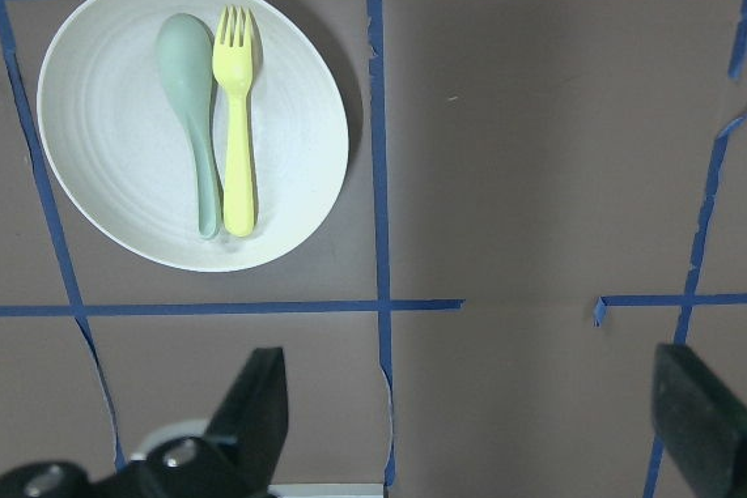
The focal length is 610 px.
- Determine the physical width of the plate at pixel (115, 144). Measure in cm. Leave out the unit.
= 20.0
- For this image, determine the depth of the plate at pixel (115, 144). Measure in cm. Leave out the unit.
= 42.0
